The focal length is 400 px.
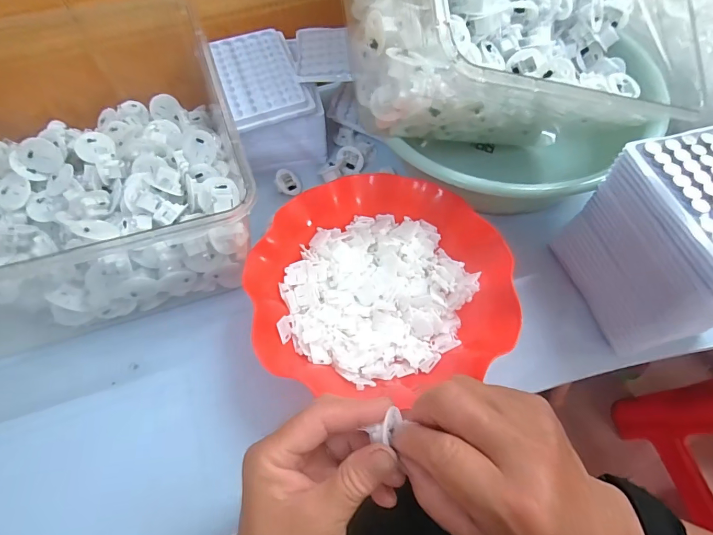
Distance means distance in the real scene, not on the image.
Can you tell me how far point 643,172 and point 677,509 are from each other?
91.9cm

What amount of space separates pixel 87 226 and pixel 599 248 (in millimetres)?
430

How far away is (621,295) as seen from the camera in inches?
13.66

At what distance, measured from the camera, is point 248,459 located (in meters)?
0.219

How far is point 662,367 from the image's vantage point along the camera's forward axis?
3.160 feet

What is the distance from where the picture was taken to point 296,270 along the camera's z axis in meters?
0.370

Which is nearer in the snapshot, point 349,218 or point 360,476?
point 360,476

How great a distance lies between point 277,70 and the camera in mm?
427

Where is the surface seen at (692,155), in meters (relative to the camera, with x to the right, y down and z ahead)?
(0.253, -0.084, 0.302)

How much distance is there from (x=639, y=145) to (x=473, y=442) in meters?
0.270

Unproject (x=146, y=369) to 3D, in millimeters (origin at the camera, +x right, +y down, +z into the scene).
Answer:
(-191, 93, 365)

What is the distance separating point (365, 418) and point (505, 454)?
76mm

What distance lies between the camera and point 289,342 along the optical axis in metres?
0.341

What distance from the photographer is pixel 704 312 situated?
281 mm

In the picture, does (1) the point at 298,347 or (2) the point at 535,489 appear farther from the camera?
(1) the point at 298,347

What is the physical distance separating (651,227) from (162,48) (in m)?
0.531

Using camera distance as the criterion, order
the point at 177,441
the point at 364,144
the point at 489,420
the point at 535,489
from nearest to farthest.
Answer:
1. the point at 535,489
2. the point at 489,420
3. the point at 177,441
4. the point at 364,144

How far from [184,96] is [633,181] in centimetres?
51.0

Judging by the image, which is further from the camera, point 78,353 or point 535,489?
point 78,353

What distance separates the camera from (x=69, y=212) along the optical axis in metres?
0.338

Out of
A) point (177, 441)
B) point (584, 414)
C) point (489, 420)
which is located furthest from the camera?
point (584, 414)

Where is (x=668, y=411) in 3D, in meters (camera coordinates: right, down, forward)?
(0.698, 0.322, 0.897)

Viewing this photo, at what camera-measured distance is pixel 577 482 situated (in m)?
0.192
